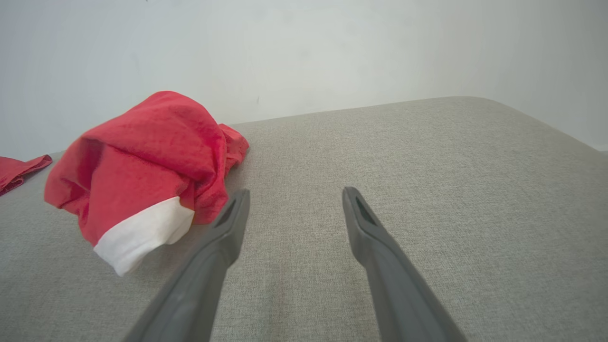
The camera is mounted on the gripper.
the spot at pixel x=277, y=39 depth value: 54 cm
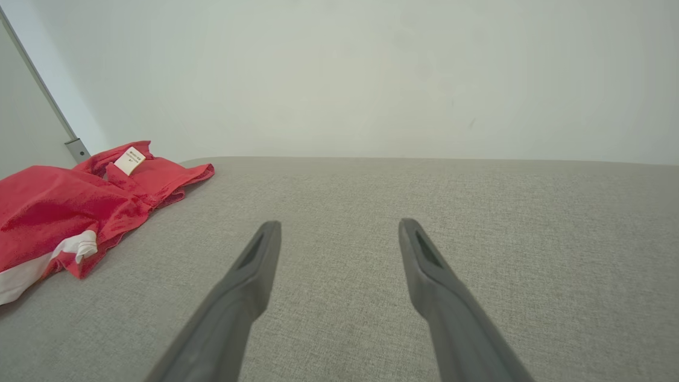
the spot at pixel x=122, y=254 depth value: 32 cm
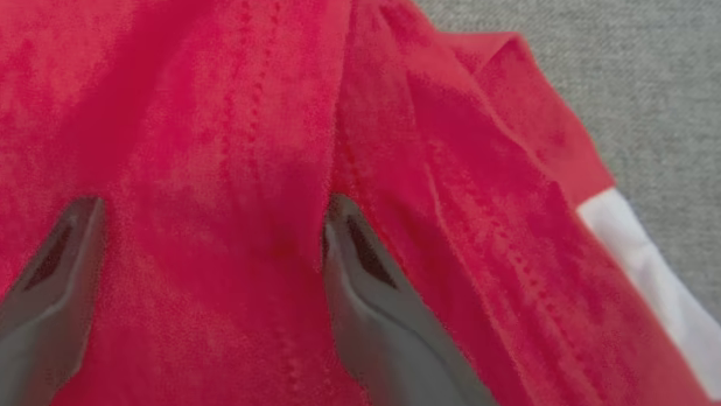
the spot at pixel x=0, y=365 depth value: 7 cm
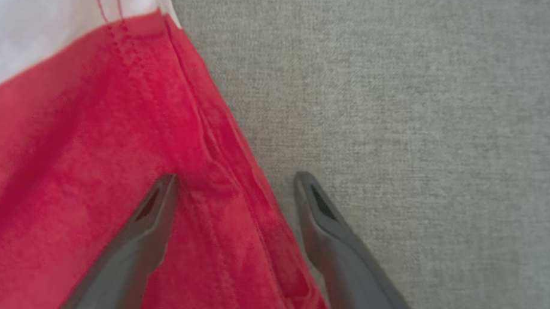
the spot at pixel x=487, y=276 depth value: 10 cm
